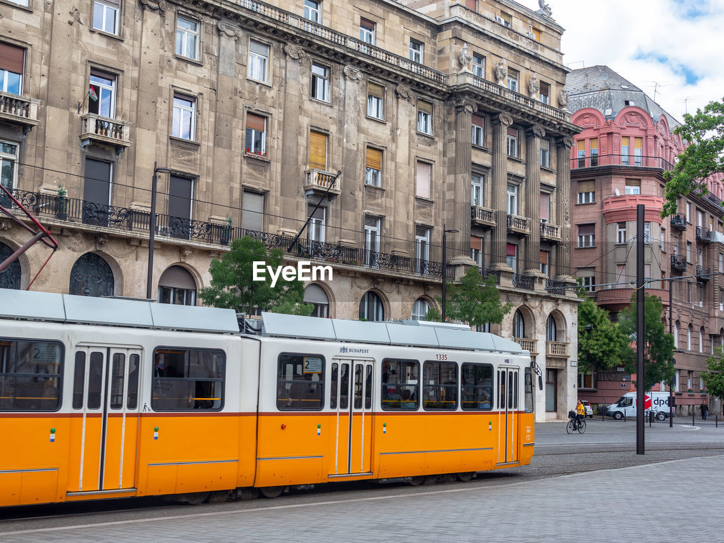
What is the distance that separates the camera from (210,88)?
113ft

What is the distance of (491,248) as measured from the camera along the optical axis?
47115mm

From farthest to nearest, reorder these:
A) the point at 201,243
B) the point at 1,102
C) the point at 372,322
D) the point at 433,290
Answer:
the point at 433,290, the point at 201,243, the point at 1,102, the point at 372,322

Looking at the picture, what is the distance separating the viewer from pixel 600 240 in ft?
219

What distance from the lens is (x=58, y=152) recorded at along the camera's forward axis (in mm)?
29862

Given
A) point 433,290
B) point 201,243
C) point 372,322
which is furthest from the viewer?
point 433,290

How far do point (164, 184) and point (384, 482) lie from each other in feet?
59.6

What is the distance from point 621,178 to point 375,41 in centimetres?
3152

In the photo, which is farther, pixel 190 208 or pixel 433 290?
pixel 433 290

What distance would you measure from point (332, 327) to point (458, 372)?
3.58 m

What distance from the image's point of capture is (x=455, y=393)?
18421 mm

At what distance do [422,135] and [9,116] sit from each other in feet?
70.6

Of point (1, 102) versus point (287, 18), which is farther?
point (287, 18)

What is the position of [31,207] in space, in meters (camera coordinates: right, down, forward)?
(-10.70, -2.07, 28.76)

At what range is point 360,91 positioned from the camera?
40.7 metres

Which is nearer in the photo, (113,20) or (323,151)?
(113,20)

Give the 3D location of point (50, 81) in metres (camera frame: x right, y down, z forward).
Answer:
(-10.40, -6.36, 29.67)

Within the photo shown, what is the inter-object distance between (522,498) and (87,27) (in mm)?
23251

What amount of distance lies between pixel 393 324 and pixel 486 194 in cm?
3025

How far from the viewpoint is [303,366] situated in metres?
15.7

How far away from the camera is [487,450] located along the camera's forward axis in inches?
752

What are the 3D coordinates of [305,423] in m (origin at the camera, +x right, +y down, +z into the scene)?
(-0.99, 2.65, 15.51)

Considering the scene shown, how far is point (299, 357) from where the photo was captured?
1559cm
